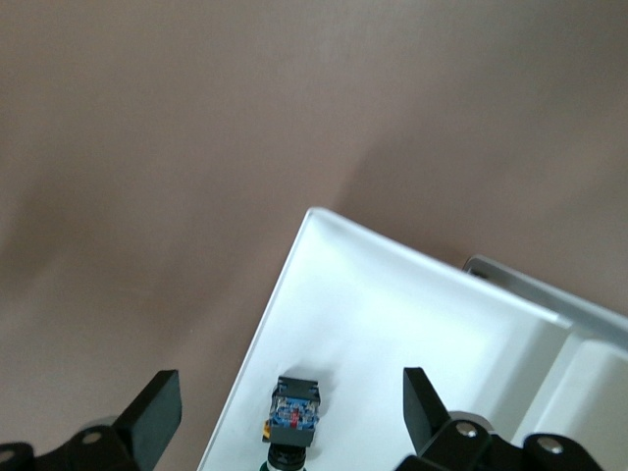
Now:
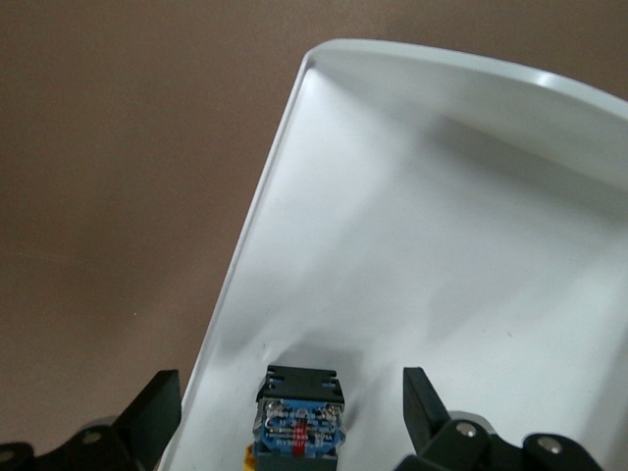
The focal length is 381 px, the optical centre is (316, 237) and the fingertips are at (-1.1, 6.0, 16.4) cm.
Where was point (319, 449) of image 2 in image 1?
[304, 425]
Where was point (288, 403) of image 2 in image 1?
[289, 399]
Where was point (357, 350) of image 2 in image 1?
[330, 370]
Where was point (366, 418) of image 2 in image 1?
[333, 409]
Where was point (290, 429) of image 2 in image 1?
[290, 413]
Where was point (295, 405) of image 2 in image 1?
[293, 401]
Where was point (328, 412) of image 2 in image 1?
[310, 406]
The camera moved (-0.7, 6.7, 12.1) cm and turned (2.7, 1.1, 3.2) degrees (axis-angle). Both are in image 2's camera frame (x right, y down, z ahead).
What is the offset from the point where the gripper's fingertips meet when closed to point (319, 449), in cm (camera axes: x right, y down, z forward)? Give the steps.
Match in image 1: (304, 425)
Lens distortion: small
Without the rotation = (304, 425) rotated by (-2.7, -1.1, -3.2) degrees = (308, 449)
Shift in x = 308 - 319 = -11 px
Pixels from centre = 308 - 316 = -8 px
Depth = (focal length × move right - pixels from centre × move ahead) / shift = (381 × (-0.7) - (-8) × 12.1) / (-11) = (-266.7 - (-96.8)) / (-11) = -169.9 / (-11) = 15.4 cm
Right of the camera ≈ 0.1 cm
Down from the camera ≈ 8.7 cm
Offset = (right, down, depth) - fingertips = (0.1, 8.7, 15.4) - (-1.1, 6.0, 16.4) = (1.2, 2.7, -1.0) cm
Between the fingers? no
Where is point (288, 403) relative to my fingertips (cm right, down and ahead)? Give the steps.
Match in image 1: (289, 399)
Lens distortion: small, but the shift is too small to rely on once the turn is undone
Depth ≈ 14.8 cm
Right of the camera = (x - centre x) × depth / focal length = (288 - 316) × 14.8 / 381 = -1.1 cm
Down from the camera = (y - centre y) × depth / focal length = (403 - 237) × 14.8 / 381 = 6.4 cm
Offset = (right, down, depth) - fingertips = (-1.1, 6.4, 14.8) - (-1.1, 6.0, 16.4) = (0.0, 0.4, -1.6) cm
Between the fingers? yes
